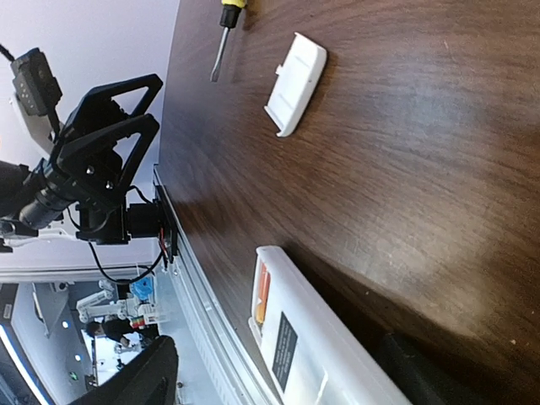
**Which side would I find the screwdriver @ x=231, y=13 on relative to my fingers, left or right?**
Left

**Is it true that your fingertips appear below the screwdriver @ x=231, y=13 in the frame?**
Yes

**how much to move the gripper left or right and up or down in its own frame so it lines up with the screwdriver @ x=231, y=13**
Left: 36mm, up: 146mm

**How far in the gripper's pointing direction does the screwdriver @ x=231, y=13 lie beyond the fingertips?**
170mm

